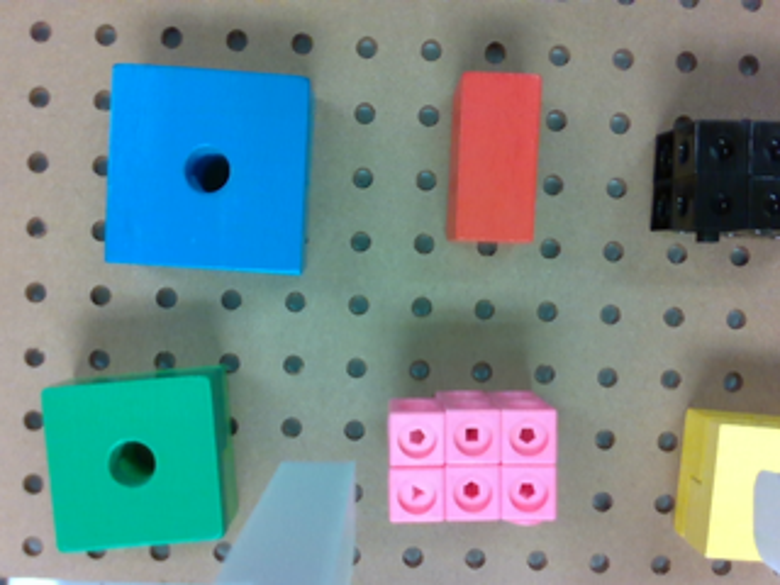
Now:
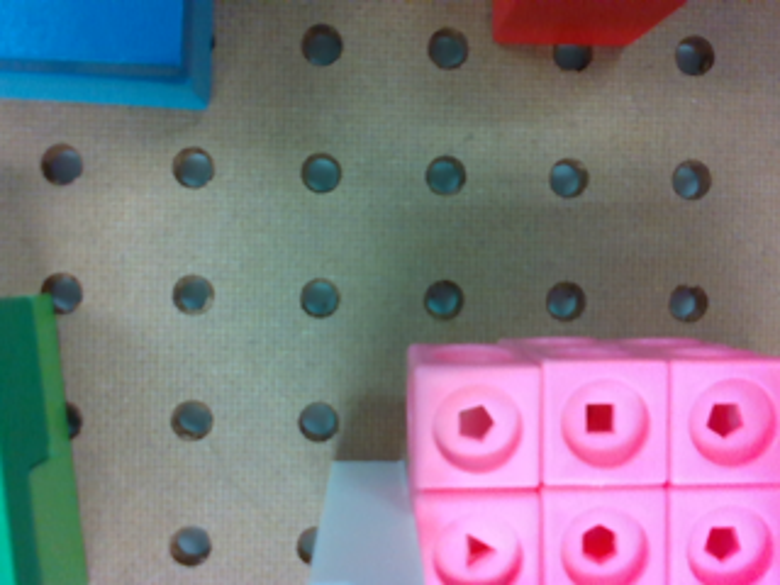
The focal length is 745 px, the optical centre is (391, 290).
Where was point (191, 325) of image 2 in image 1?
[292, 380]
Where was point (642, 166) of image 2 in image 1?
[522, 304]
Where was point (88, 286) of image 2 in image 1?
[243, 360]
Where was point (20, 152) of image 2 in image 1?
[211, 293]
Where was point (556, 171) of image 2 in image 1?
[478, 306]
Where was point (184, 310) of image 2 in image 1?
[288, 373]
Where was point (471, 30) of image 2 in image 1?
[436, 234]
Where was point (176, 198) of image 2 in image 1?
[286, 317]
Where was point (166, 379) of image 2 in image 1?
[279, 406]
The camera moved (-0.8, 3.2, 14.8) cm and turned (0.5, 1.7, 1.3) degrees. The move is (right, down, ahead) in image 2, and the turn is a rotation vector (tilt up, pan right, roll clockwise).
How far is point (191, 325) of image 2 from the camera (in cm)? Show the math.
Match in image 1: (292, 380)
Lens distortion: small
Corrected for the turn = (292, 380) rotated by (-0.5, -1.7, -1.3) degrees = (271, 389)
Parallax in x = 271 - 191 = 80 px
Pixels from centre = 271 - 391 = -120 px
Depth = (focal length · move right - pixels from centre · move ahead) / parallax = (745 · (-0.8) - (-120) · 14.8) / 80 = (-596 - (-1776)) / 80 = 1180 / 80 = 14.8 cm
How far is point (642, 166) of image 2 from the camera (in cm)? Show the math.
Match in image 1: (522, 304)
Lens distortion: small
Corrected for the turn = (522, 304) rotated by (-0.5, -1.7, -1.3) degrees = (500, 308)
Parallax in x = 500 - 642 = -142 px
Pixels from centre = 500 - 391 = 109 px
Depth = (focal length · move right - pixels from centre · move ahead) / parallax = (745 · (-0.8) - 109 · 14.8) / (-142) = (-596 - 1613.2) / (-142) = -2209.2 / (-142) = 15.6 cm
